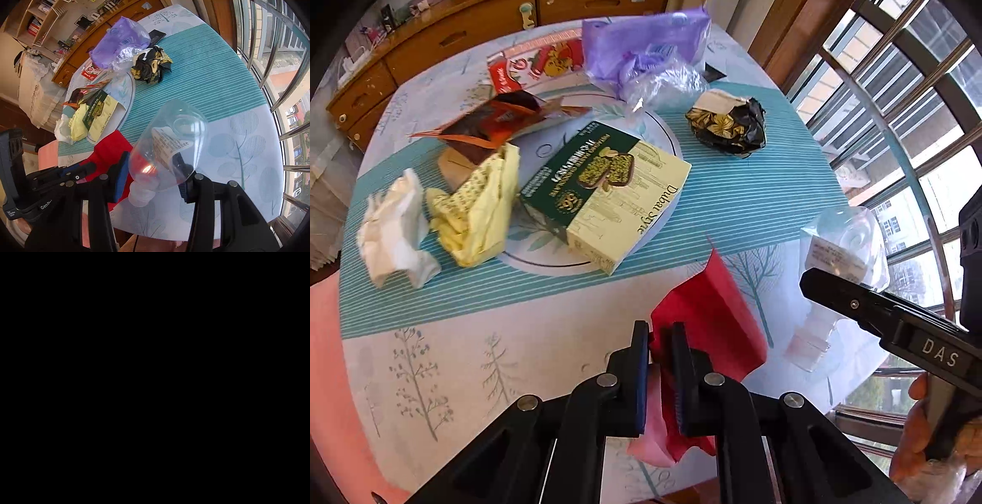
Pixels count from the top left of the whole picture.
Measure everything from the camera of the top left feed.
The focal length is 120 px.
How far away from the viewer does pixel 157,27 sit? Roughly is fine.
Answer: 30 centimeters
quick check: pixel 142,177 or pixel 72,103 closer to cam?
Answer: pixel 142,177
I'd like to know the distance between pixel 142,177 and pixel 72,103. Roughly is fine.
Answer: 33 centimeters
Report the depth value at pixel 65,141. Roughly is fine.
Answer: 28 centimeters
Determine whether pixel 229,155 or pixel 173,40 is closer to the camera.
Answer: pixel 229,155
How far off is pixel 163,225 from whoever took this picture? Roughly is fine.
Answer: 15 centimeters
